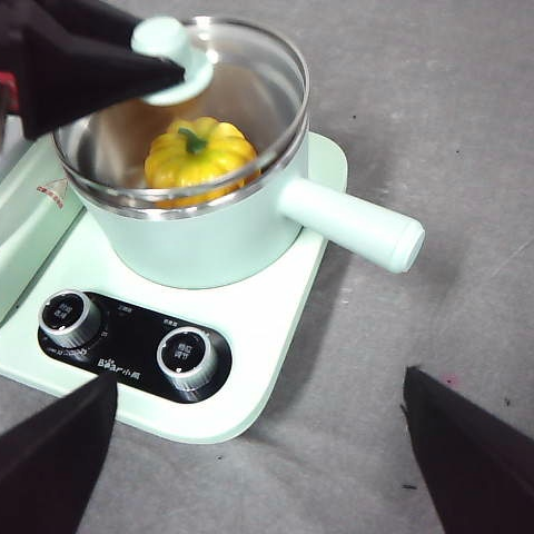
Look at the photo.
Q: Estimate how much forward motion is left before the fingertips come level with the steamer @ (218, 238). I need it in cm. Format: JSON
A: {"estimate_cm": 17.8}
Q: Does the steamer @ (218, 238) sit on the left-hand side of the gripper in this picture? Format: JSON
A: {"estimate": true}
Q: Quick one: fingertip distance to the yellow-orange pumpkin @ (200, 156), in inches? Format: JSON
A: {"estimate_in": 9.6}
